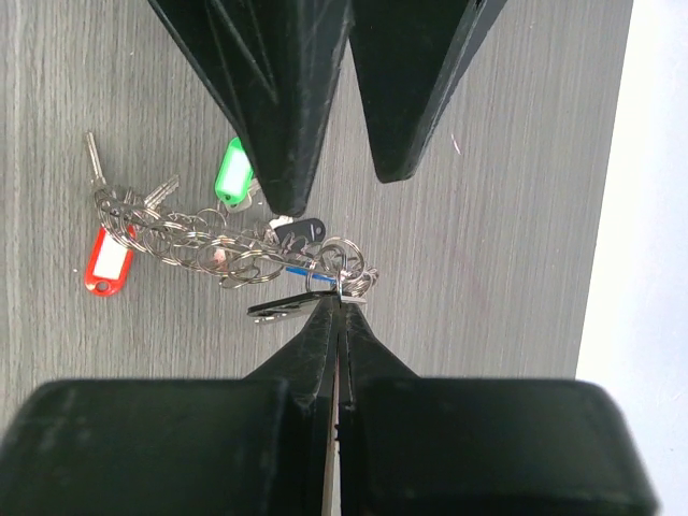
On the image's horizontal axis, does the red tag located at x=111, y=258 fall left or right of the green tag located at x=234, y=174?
left
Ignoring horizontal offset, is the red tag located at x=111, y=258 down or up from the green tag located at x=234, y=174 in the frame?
down
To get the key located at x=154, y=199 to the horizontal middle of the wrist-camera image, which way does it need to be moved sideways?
right
